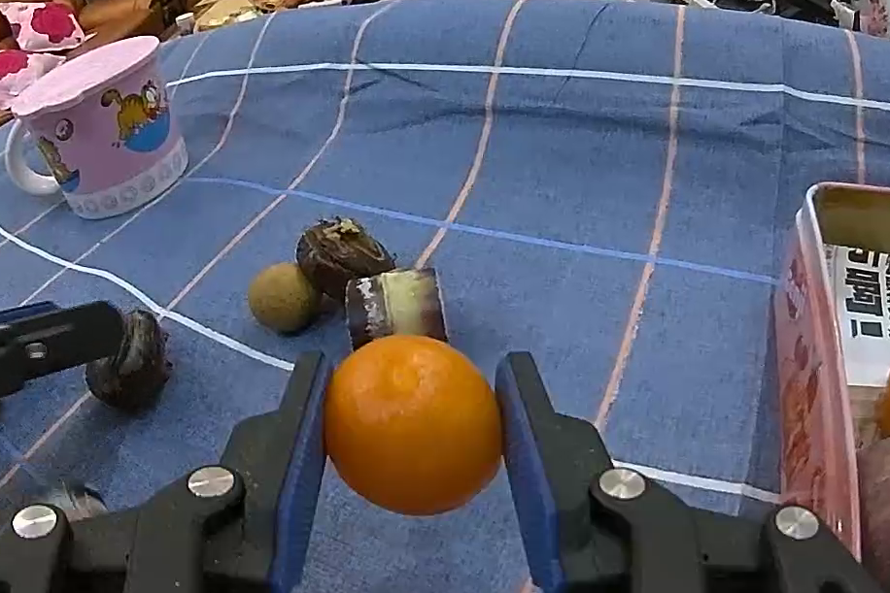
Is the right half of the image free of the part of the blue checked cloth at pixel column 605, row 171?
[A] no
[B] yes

[A] no

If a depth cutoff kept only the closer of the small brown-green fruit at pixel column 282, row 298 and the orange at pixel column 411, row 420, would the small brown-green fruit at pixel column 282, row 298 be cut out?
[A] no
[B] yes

[B] yes

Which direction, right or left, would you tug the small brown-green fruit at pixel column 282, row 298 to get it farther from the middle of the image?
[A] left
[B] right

[A] left

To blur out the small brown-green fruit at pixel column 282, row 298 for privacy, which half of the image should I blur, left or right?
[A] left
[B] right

[A] left

